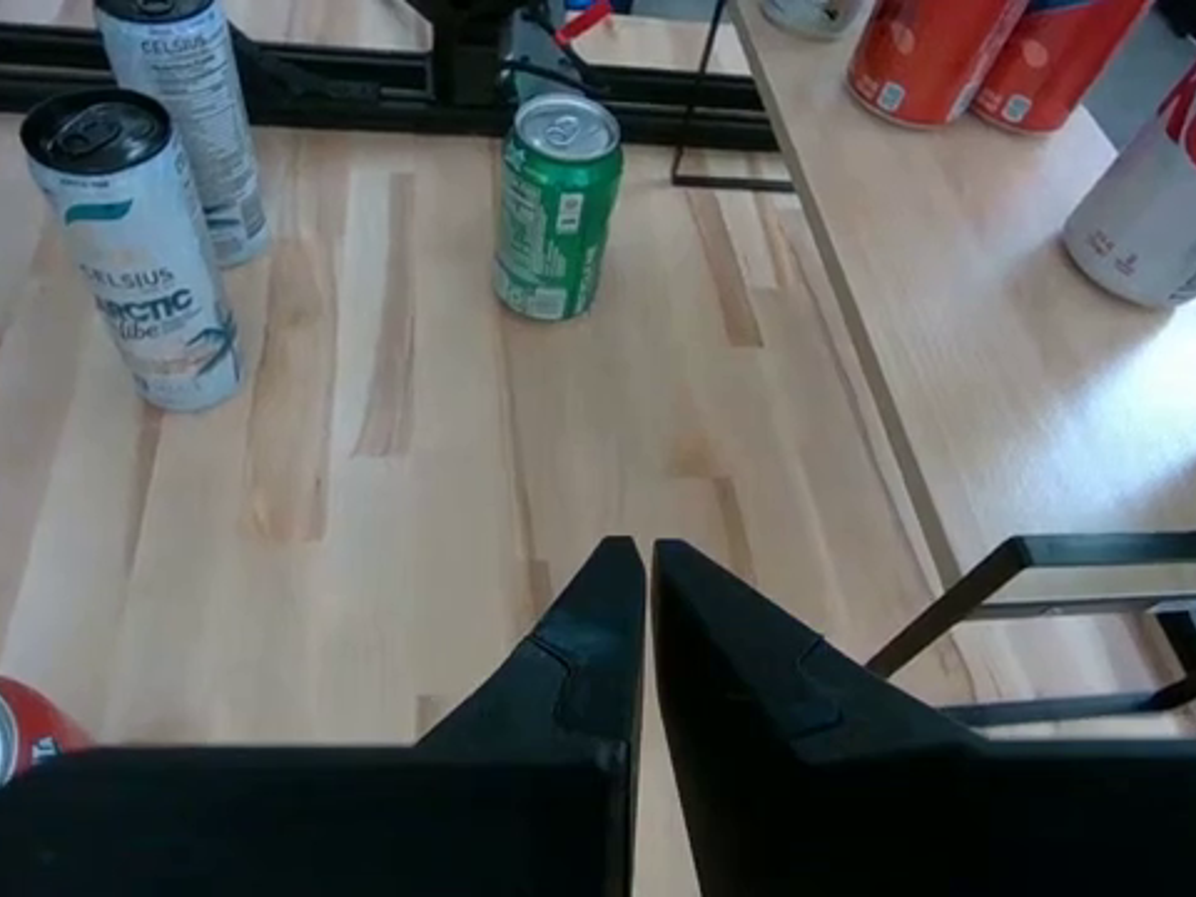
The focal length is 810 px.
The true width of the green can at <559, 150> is 5.7 cm.
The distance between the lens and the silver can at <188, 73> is 38.4 cm.
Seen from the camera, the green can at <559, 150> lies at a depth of 40.7 cm.
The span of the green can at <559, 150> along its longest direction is 12.6 cm.
